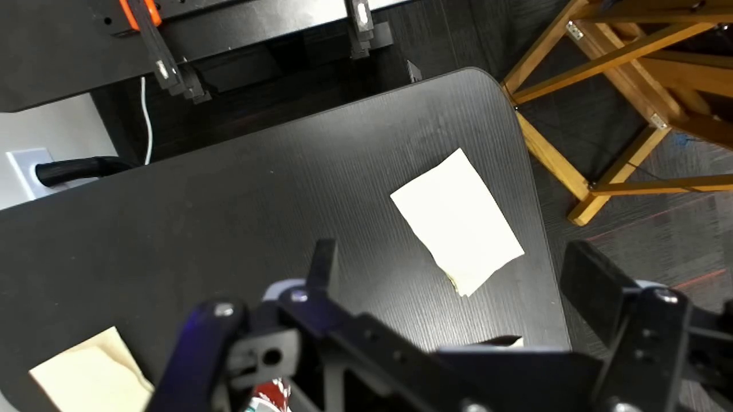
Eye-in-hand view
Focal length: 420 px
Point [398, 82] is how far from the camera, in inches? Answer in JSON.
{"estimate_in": 56.4}
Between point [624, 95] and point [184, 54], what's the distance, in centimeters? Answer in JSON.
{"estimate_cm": 155.6}
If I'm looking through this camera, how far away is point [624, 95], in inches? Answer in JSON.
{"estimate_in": 59.6}
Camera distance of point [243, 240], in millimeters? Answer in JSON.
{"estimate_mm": 503}
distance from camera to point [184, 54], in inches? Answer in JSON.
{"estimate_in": 18.0}
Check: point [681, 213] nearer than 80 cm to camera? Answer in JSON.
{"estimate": false}
